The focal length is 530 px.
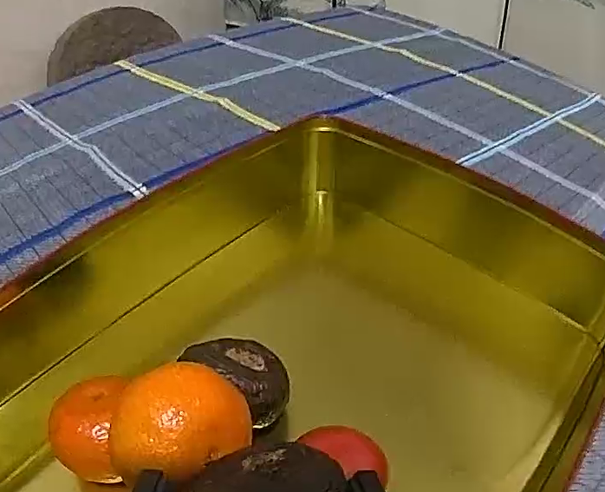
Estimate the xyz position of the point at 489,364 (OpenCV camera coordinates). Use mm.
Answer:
(78, 46, 207)

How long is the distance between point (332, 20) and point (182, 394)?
1.902ft

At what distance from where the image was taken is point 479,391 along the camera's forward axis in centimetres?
19.6

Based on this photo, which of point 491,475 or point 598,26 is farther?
point 598,26

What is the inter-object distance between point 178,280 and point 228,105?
7.93 inches

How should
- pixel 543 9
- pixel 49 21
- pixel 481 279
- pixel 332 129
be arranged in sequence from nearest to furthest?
pixel 481 279 → pixel 332 129 → pixel 543 9 → pixel 49 21

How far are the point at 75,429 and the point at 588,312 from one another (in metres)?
0.214

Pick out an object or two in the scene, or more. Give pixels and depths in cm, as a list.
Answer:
- gold tin box (478, 246): 24.4 cm
- dark wrinkled fruit (248, 371): 17.0 cm

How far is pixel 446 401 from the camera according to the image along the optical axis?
19.3 cm

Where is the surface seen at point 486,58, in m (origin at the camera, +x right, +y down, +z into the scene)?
(0.201, -0.210, 0.535)

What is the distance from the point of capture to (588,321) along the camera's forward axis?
217 mm

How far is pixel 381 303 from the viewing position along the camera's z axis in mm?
232

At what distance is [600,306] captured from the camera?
0.209 meters

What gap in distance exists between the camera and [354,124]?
0.262 metres

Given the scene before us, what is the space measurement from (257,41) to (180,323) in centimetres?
40.6

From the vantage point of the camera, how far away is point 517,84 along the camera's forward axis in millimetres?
478

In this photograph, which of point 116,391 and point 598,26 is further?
point 598,26

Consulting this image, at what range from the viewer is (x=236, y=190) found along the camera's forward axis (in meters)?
0.245
